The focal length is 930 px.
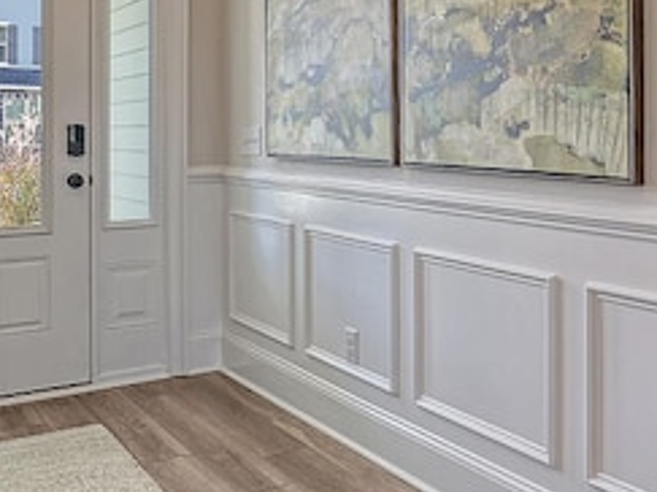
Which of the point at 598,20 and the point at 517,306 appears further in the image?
the point at 517,306

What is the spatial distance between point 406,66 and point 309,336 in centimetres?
131

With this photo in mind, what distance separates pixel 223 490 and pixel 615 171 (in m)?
1.76

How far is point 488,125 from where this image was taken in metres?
2.64

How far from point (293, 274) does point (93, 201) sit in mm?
1091

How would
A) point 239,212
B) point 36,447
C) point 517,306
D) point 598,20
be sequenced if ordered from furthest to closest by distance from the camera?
point 239,212
point 36,447
point 517,306
point 598,20

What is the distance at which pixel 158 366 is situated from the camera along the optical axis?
4694mm

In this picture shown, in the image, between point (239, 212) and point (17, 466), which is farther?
point (239, 212)

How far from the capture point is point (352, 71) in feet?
11.0

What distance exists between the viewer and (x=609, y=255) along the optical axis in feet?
7.55

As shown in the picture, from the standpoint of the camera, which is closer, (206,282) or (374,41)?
(374,41)

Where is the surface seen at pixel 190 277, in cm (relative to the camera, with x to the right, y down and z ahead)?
(-64, 14, 470)

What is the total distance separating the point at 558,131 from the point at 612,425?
2.52ft

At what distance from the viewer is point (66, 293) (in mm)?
4491

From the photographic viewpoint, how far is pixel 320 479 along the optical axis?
3289mm

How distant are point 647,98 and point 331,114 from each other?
160 cm

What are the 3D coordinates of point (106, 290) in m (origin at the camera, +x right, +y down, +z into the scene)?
(-0.99, 0.19, 4.57)

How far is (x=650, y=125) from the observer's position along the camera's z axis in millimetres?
2129

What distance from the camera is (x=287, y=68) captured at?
388 cm

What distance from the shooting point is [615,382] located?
233 centimetres

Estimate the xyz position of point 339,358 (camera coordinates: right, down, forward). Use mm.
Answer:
(56, 419, 3646)

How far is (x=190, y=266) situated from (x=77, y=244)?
0.52m

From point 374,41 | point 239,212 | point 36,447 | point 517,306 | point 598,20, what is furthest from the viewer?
point 239,212
